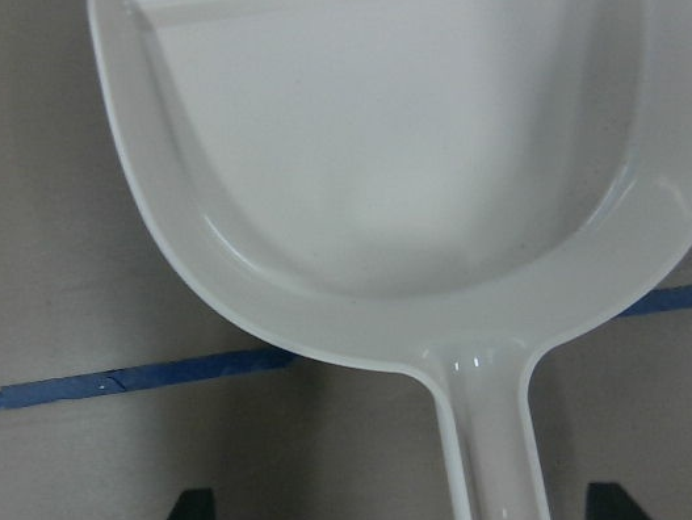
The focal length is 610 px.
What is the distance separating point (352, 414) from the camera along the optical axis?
262mm

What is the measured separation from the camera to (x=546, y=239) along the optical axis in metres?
0.261

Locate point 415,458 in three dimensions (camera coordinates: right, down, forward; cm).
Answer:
(3.1, 8.8, 26.4)

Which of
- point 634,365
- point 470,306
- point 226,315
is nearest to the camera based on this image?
point 226,315

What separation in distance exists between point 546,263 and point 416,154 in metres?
0.071

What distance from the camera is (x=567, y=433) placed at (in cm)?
26.7

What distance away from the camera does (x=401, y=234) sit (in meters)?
0.258

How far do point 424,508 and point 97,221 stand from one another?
0.187 m

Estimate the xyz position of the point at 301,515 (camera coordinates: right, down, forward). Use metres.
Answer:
(-0.020, 0.112, 0.263)

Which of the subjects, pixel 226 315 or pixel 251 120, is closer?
pixel 226 315

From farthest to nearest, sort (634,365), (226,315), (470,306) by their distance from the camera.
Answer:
(634,365)
(470,306)
(226,315)

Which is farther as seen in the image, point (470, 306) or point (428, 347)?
point (470, 306)

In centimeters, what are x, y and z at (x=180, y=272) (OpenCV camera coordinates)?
(-5.4, 0.4, 19.8)

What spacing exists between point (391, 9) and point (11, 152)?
0.166m

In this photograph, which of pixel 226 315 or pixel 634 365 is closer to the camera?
pixel 226 315

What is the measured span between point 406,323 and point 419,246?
40mm

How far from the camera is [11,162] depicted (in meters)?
0.251

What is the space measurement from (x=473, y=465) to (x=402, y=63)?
6.31 inches

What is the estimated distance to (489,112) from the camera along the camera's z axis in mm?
257

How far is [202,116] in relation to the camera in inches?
9.88

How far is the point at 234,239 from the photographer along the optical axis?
249 mm

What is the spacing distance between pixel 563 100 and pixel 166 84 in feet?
0.540

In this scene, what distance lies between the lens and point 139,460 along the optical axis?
0.849 ft
